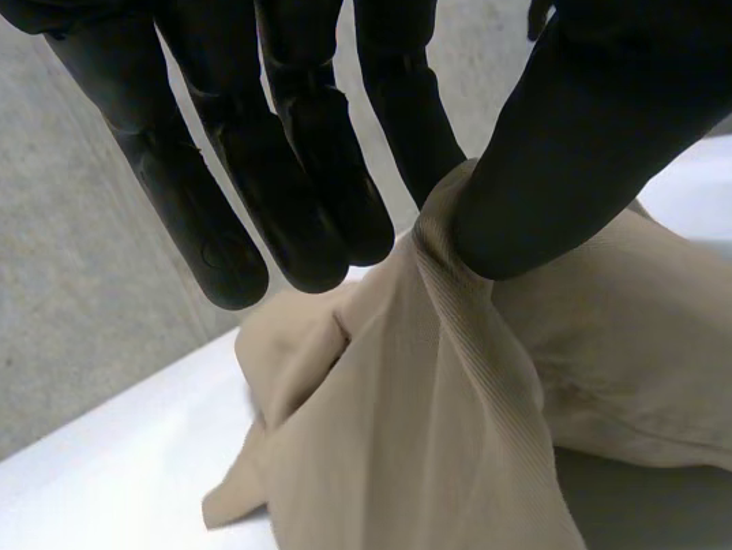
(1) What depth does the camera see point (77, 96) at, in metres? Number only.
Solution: 0.653
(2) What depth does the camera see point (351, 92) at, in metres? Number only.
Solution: 0.836
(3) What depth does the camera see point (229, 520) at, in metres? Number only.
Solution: 0.353
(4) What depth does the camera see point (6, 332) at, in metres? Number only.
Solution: 0.627
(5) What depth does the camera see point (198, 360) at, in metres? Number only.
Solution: 0.693
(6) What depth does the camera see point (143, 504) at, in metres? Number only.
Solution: 0.416
